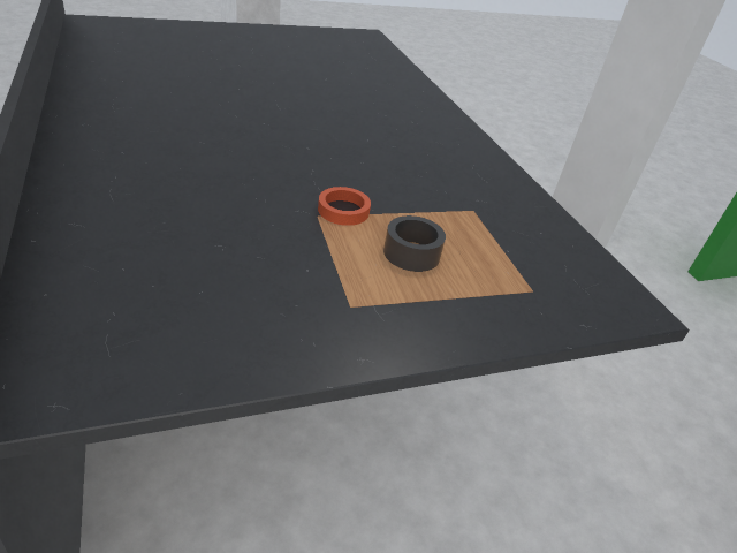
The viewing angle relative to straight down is 52 degrees.
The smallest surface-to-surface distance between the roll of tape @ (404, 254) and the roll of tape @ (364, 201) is 7.2 centimeters.
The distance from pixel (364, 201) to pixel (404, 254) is 18.4 centimeters.
